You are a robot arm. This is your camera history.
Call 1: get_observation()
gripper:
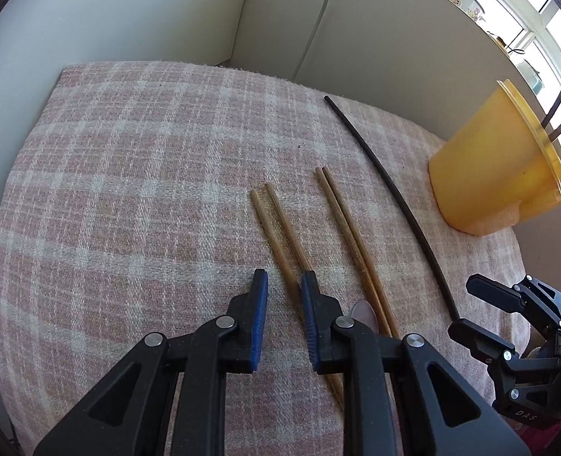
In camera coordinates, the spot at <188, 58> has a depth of 303 mm.
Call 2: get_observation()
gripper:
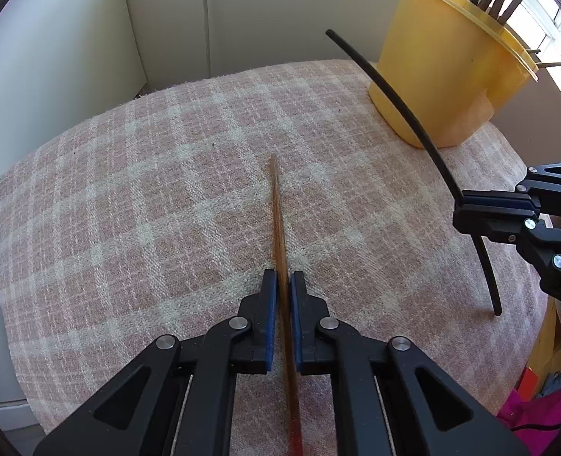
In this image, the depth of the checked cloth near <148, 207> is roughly 127 mm.
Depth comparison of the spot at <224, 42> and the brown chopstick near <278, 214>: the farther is the spot at <224, 42>.
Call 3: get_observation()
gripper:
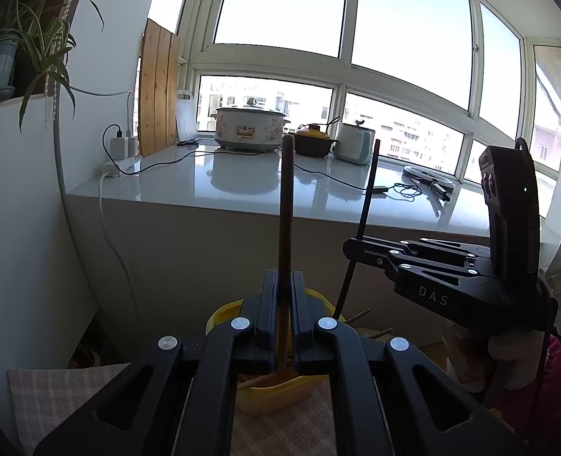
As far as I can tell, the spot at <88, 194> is 323 mm from the camera.
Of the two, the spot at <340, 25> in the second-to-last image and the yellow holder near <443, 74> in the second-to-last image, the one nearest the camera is the yellow holder near <443, 74> in the second-to-last image.
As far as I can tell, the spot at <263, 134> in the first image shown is 133 mm from the camera.
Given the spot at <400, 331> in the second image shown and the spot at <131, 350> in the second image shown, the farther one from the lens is the spot at <400, 331> in the second image shown.
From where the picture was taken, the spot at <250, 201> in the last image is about 384 mm away.
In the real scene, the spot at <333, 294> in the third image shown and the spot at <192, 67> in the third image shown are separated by 1035 mm, point to point.
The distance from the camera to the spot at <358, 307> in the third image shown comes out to 443 mm.
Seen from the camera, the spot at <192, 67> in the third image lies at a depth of 801 mm.
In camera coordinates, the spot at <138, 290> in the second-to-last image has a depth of 109 mm.
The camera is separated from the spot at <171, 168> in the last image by 508 mm.
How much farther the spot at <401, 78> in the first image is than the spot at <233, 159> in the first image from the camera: 118 mm.
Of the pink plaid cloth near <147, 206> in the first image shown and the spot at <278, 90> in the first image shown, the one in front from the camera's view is the pink plaid cloth near <147, 206> in the first image shown.
